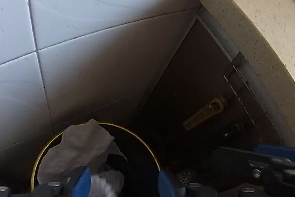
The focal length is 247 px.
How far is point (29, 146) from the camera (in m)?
0.485
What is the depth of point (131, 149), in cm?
48.0
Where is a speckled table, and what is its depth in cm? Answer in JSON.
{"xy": [283, 26], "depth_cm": 24.9}
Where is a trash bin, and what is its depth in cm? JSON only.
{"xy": [149, 151], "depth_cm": 44.0}
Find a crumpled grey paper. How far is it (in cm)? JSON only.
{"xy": [80, 151], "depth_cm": 44.5}
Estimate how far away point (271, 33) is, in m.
0.233
